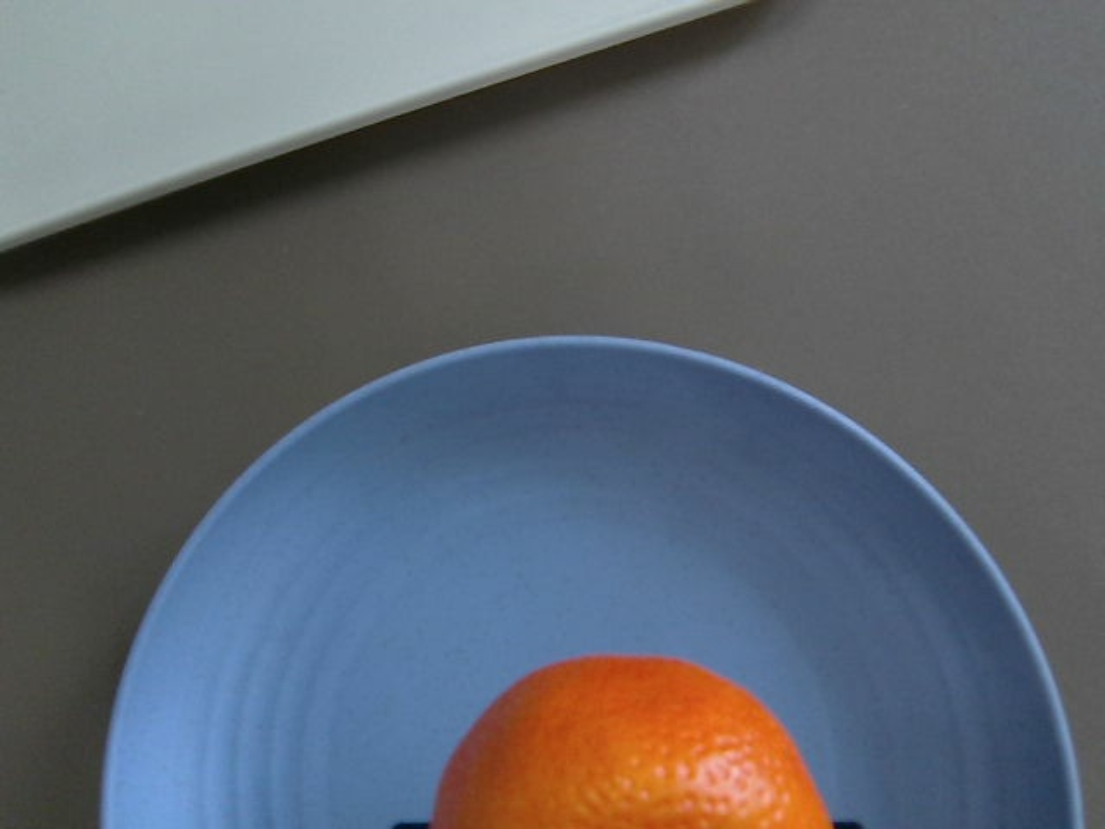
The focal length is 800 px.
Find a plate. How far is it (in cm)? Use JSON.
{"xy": [508, 508], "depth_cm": 22.1}
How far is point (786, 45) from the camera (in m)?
0.233
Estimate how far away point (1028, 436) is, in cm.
21.9
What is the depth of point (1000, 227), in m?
0.224
